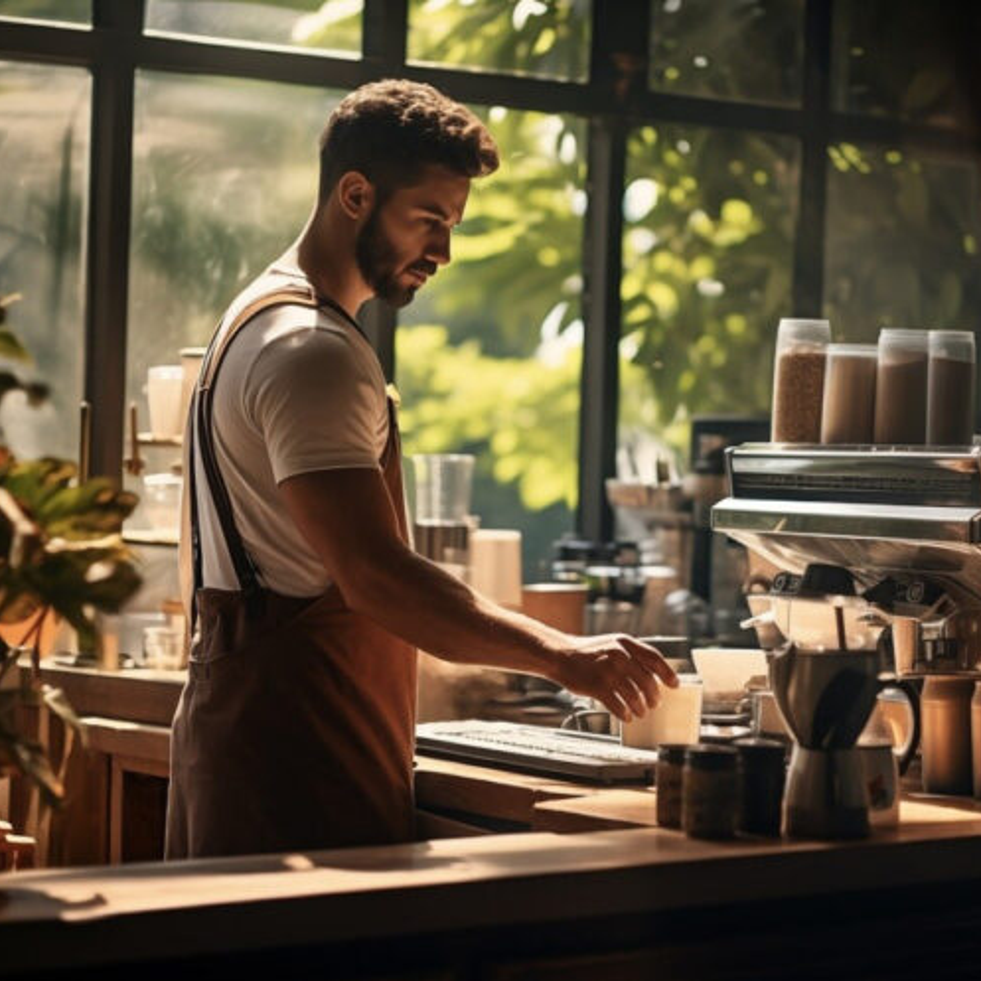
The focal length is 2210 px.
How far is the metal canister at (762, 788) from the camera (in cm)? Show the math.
Edges: (762, 739), (762, 836)
Real size ≈ 10.4 cm
Size in the image = 836 - 739 = 97 px
Distance = focal length · real size / size in the image = 2210 · 10.4 / 97 = 236.9 cm
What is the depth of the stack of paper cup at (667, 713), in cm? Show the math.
Edges: (619, 721), (701, 721)
Real size ≈ 10.8 cm
Size in the image = 701 - 619 = 82 px
Distance = focal length · real size / size in the image = 2210 · 10.8 / 82 = 291.1 cm
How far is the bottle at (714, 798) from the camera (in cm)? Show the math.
Edges: (710, 743), (710, 840)
Real size ≈ 10.3 cm
Size in the image = 840 - 743 = 97 px
Distance = focal length · real size / size in the image = 2210 · 10.3 / 97 = 234.7 cm
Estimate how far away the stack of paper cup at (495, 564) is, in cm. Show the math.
Edges: (497, 528), (497, 605)
Real size ≈ 15.1 cm
Size in the image = 605 - 528 = 77 px
Distance = focal length · real size / size in the image = 2210 · 15.1 / 77 = 433.4 cm
